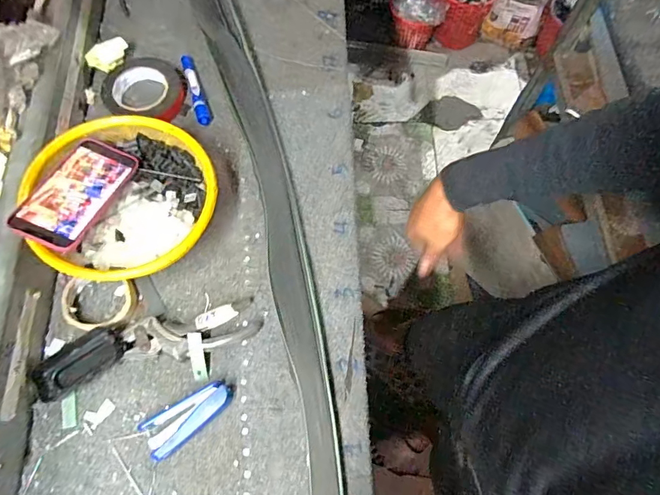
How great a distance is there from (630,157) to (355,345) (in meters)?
0.58

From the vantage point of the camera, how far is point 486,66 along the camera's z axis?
1.95 meters

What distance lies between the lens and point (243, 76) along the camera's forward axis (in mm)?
706

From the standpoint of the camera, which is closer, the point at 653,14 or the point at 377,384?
the point at 653,14

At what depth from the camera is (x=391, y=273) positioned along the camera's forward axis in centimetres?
160.5

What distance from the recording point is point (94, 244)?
1.854ft

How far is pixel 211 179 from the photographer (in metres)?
0.59

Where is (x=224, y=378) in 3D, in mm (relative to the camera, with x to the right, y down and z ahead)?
(-136, 170, 548)

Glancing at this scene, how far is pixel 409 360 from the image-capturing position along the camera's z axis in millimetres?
1434

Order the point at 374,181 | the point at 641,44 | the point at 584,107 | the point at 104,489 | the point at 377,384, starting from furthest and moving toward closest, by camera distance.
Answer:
the point at 374,181, the point at 377,384, the point at 584,107, the point at 641,44, the point at 104,489

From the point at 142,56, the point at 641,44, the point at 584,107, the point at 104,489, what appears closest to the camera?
the point at 104,489

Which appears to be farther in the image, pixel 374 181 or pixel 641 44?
pixel 374 181

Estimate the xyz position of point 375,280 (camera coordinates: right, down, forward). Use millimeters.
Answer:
(171, 125, 1592)

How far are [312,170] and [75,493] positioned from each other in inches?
20.49

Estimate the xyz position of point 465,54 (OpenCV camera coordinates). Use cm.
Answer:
(61.1, -86.3, 194.6)

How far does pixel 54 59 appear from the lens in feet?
2.04

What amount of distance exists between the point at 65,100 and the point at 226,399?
19.36 inches

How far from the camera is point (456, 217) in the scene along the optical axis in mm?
501

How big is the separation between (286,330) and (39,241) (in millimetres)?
312

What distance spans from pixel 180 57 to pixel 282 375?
0.54 m

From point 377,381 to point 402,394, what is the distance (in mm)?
92

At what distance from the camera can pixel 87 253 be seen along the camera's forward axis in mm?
561
